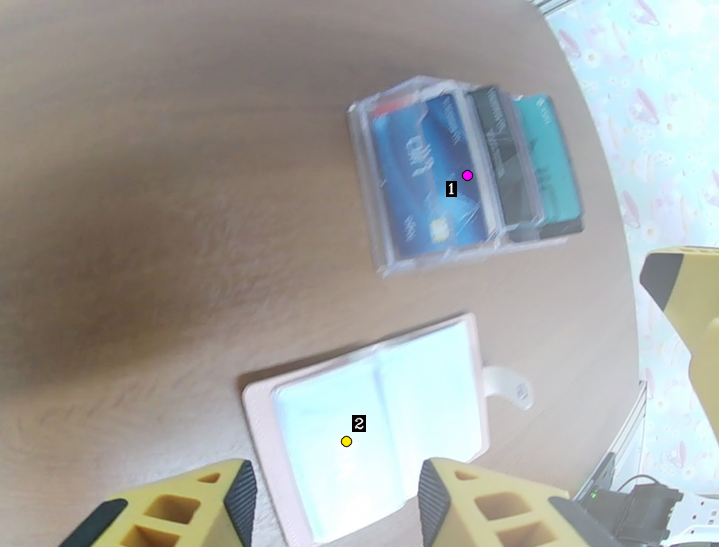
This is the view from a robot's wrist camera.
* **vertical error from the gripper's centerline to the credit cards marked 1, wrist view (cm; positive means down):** -4.9
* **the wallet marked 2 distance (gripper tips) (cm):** 10.1
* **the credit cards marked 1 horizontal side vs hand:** right
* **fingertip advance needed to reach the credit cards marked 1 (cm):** 13.0
